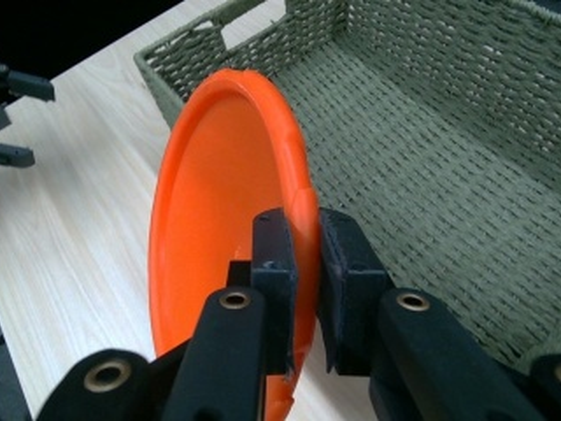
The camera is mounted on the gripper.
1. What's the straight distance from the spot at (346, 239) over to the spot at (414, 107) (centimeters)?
It's about 36.9 cm.
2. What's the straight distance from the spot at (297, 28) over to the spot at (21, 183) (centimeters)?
It's about 37.0 cm.
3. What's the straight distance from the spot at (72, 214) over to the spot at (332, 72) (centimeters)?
It's about 33.6 cm.
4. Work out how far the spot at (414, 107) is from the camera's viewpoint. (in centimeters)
The depth is 41.2 cm.
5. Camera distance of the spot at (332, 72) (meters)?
Looks like 0.451 m.
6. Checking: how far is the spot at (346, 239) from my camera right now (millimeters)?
Estimated at 86 mm.
